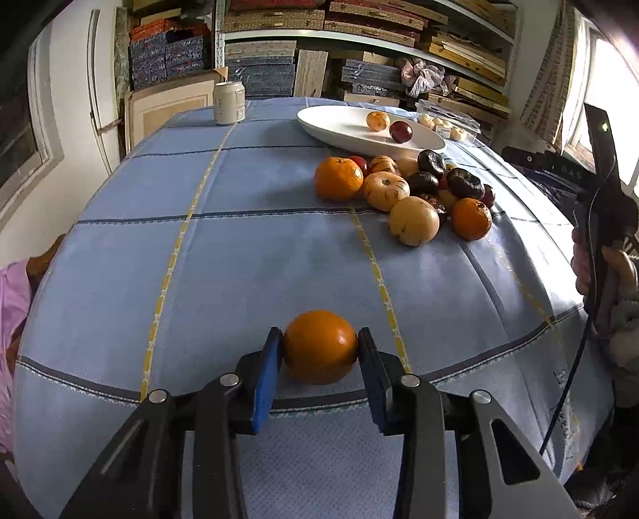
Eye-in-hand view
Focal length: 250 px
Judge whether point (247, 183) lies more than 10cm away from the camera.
yes
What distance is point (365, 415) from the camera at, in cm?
Depth: 11.4cm.
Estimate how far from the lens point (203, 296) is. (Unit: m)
Somewhere near 0.153m.
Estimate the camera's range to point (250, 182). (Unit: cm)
Depth: 25.1cm.
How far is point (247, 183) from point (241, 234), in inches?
I get 3.4in.
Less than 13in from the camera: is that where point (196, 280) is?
yes
